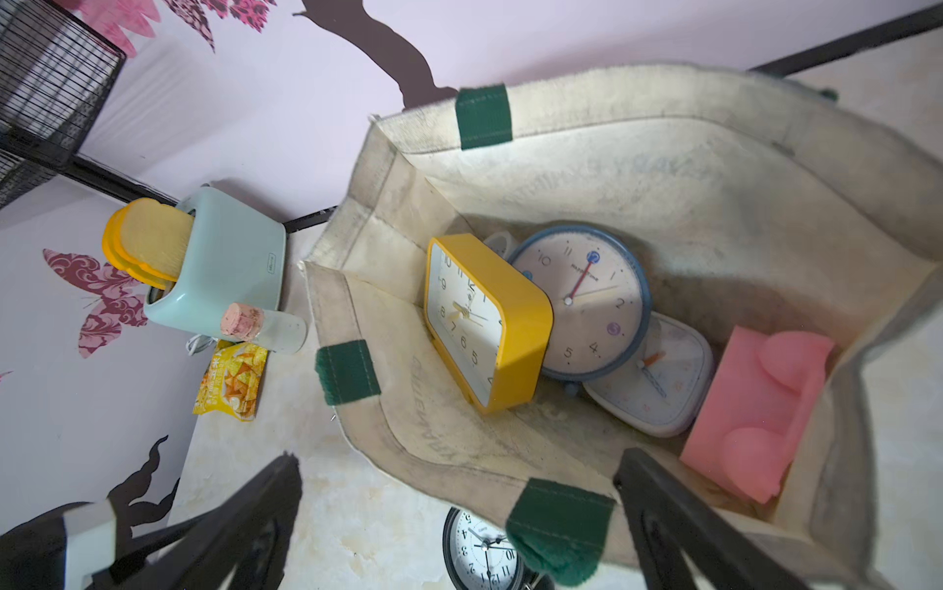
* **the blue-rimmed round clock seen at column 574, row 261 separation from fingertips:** 232 mm.
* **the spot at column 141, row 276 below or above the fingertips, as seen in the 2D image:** Above.
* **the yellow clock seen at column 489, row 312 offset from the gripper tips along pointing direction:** 152 mm.
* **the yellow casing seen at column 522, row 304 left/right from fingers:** Right by 43 mm.
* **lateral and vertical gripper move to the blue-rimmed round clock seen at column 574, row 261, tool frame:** Right by 100 mm / down by 26 mm.
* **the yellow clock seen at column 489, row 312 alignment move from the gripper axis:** Right by 21 mm / down by 41 mm.
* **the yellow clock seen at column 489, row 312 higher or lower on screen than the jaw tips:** Higher.
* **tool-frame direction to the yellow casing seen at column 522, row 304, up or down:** Down.
